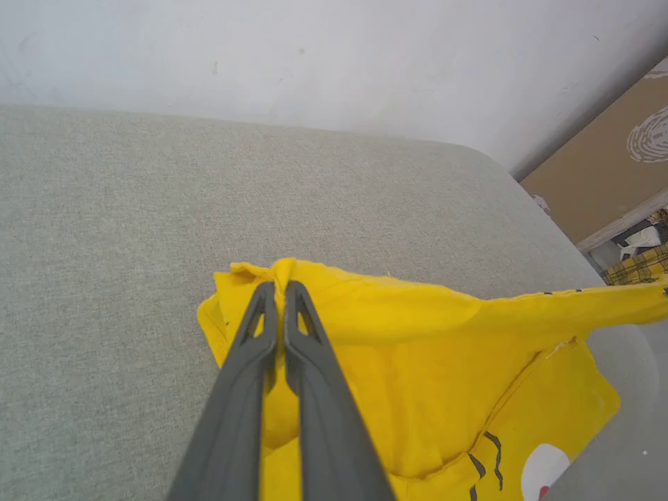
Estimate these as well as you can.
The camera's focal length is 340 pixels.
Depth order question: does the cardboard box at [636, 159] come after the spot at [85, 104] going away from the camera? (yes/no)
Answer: Yes
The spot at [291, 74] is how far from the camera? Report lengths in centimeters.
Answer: 53.5cm
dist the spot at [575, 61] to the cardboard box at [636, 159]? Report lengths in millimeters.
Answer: 308mm
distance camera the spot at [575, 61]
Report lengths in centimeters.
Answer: 81.6cm
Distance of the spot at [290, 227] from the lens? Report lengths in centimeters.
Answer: 31.9cm
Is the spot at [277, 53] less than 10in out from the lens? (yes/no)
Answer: No
